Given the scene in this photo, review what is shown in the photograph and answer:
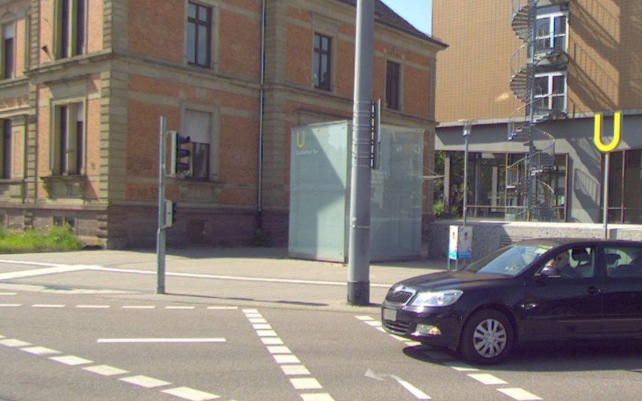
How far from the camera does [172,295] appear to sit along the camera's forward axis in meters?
14.6

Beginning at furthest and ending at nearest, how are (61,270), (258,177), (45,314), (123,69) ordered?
1. (258,177)
2. (123,69)
3. (61,270)
4. (45,314)

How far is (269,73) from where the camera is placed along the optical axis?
3059 cm

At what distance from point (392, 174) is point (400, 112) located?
15450mm

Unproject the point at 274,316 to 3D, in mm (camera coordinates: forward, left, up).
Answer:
(11895, 734, -1853)

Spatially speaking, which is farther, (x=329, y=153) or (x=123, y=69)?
(x=123, y=69)

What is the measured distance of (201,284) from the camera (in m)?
16.2

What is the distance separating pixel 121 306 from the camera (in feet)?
42.1

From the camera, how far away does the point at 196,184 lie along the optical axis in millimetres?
28375

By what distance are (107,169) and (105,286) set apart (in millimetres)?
10676

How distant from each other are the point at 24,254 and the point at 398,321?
1779 centimetres

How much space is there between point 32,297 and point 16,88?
2064 centimetres

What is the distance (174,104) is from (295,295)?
49.1 feet

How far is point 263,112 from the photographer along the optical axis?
30683mm

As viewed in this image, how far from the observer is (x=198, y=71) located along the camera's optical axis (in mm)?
28413

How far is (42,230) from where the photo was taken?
26458 millimetres

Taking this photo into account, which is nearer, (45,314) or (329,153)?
(45,314)

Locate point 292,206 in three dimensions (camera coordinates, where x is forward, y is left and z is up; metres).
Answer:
(23.65, 0.90, -0.20)

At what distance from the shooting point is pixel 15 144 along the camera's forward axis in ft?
106

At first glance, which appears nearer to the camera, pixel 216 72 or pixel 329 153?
pixel 329 153

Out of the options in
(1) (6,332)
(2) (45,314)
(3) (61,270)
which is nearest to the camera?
(1) (6,332)

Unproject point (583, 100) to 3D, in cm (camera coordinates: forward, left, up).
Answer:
(4229, -1590, 582)

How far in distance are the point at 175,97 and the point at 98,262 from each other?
8891 mm
